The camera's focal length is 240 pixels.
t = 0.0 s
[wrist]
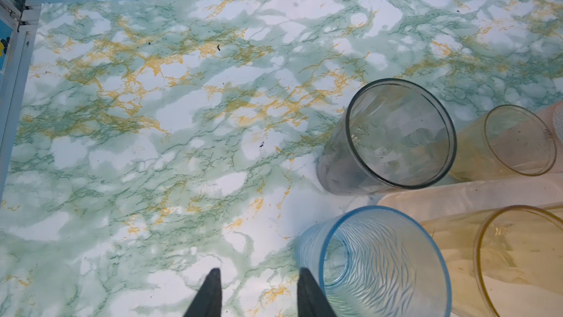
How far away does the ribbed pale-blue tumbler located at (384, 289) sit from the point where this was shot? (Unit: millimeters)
211
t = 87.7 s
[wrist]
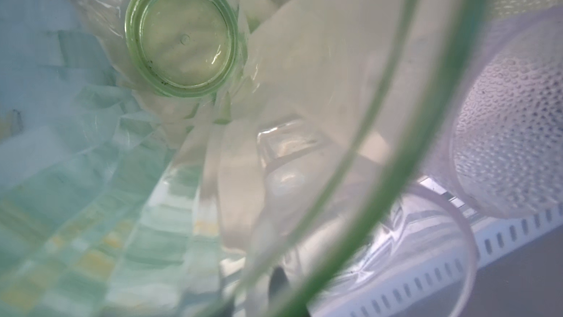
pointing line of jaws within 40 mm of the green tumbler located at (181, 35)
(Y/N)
N
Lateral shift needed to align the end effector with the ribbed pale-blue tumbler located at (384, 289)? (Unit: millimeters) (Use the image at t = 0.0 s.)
right 111
